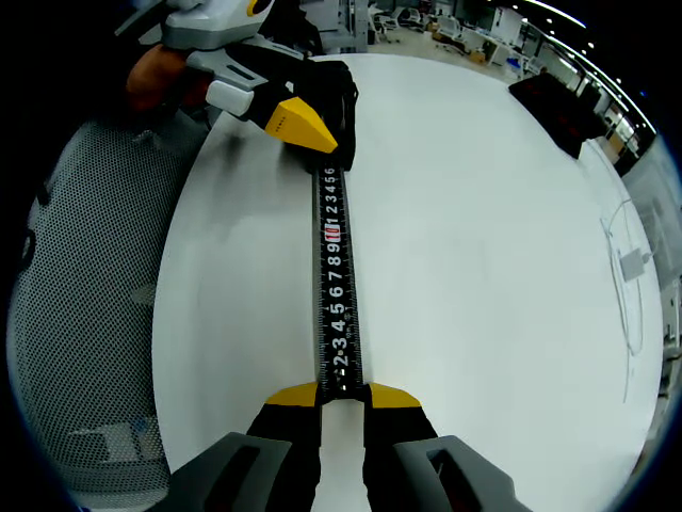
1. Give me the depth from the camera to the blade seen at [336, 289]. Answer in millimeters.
124 millimeters.
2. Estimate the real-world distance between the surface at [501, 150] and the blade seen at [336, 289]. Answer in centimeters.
25.5 centimeters.
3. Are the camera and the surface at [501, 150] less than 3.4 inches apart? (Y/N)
N.
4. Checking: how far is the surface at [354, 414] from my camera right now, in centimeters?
11.7 centimeters.
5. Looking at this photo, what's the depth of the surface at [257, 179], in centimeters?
17.8 centimeters.
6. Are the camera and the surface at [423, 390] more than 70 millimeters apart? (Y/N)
Y.
